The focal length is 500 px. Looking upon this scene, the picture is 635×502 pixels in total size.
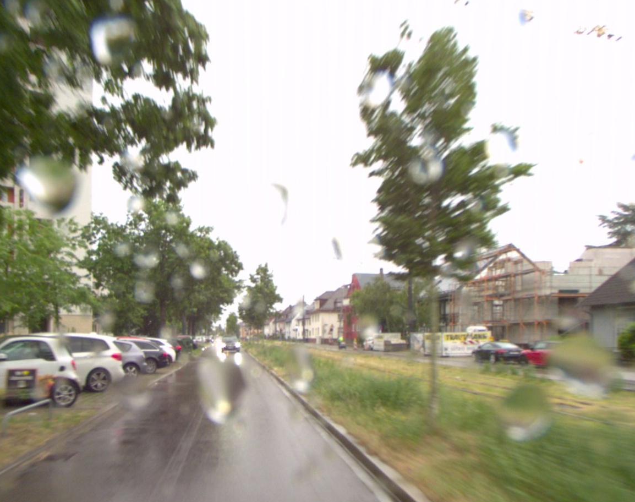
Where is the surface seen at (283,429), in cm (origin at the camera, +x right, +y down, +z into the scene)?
(-65, 320, 870)

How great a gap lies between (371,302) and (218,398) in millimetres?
51638

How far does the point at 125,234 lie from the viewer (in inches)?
1255

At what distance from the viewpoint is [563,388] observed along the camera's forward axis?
670 inches

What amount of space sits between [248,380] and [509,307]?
121 ft

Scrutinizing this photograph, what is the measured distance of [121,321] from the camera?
48.4 m

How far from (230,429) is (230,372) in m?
12.8

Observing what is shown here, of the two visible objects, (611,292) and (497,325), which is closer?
(611,292)

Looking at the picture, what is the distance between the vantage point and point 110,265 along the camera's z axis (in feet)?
89.8

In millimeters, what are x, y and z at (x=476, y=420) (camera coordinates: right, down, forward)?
(2337, 2585, 7767)

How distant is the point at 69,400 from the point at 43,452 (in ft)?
12.8

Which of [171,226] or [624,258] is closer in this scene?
[171,226]

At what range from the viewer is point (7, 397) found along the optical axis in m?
8.86

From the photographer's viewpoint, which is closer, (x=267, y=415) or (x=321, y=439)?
(x=321, y=439)

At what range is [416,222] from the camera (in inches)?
295

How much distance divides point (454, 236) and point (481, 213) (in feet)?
2.67

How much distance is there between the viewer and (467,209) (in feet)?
24.0

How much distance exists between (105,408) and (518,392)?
481 inches

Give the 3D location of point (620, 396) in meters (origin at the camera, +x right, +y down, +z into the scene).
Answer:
(8.03, 4.02, 14.64)

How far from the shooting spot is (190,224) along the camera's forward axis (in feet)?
95.0

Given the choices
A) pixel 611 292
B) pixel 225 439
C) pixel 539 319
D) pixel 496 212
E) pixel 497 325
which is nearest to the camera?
pixel 496 212

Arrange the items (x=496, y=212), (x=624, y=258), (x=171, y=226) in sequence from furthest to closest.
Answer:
(x=624, y=258)
(x=171, y=226)
(x=496, y=212)

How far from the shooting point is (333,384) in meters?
12.7
